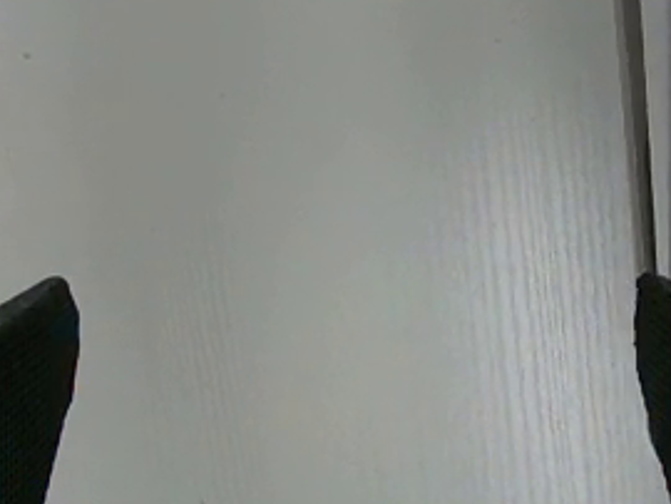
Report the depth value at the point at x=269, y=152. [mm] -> 340mm.
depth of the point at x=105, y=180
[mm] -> 386mm.
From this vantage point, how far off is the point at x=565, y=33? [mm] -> 277mm.
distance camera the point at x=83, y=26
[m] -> 0.382m.
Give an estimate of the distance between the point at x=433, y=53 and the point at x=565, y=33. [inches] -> 1.7in.
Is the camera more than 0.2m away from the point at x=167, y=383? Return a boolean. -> True
